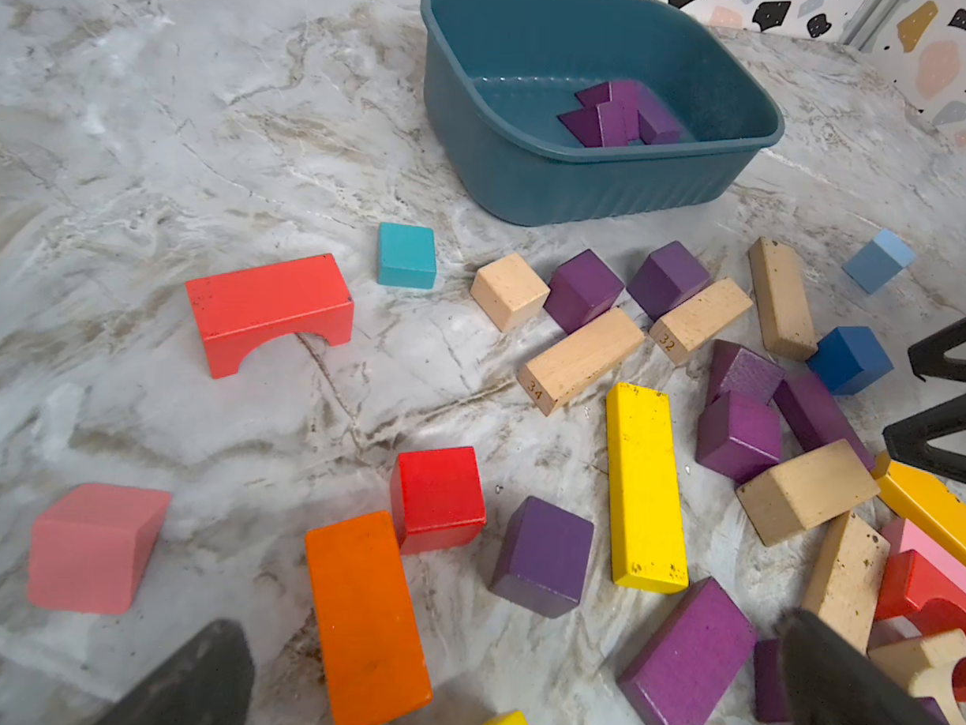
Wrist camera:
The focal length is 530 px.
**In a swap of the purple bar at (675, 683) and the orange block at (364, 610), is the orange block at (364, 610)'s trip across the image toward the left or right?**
right

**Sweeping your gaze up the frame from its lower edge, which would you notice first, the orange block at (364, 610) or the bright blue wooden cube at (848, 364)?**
the orange block

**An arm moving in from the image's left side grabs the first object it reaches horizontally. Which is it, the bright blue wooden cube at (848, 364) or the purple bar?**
the purple bar

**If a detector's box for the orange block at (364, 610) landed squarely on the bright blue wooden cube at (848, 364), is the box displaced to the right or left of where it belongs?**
right

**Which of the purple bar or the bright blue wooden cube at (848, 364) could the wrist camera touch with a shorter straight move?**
the purple bar

